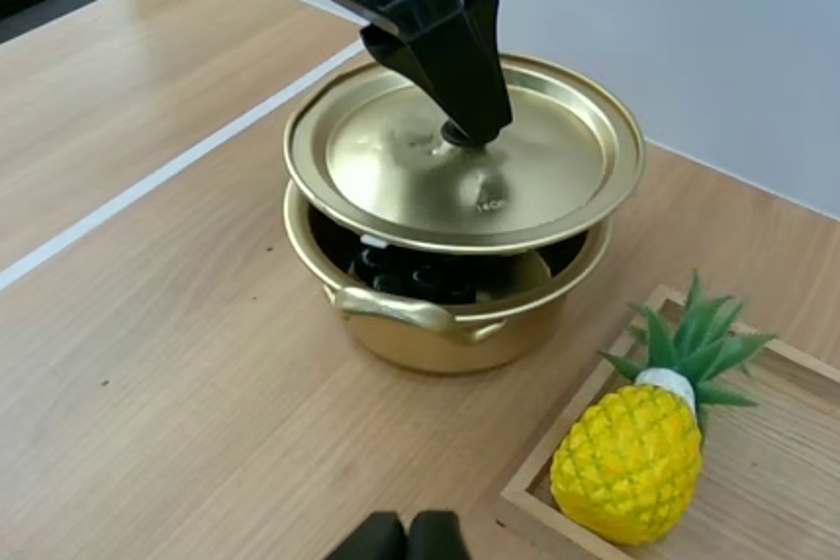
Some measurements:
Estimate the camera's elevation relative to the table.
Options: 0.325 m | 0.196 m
0.325 m
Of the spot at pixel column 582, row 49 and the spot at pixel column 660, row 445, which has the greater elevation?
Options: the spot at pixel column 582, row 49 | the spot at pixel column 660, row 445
the spot at pixel column 660, row 445
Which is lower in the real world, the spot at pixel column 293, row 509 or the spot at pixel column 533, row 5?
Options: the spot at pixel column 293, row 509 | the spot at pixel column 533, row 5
the spot at pixel column 293, row 509
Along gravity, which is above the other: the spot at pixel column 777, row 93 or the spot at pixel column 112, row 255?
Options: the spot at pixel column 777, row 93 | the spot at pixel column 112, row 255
the spot at pixel column 777, row 93
